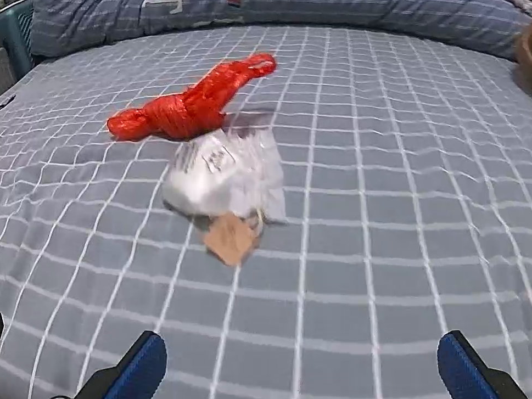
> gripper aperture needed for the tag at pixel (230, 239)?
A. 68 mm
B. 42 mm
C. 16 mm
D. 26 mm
B
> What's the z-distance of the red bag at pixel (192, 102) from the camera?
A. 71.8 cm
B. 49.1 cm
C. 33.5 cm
C
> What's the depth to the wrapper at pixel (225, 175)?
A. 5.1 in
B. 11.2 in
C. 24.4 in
B
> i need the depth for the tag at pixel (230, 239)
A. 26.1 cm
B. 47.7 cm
A
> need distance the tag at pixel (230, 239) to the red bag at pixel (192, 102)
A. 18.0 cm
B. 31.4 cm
A
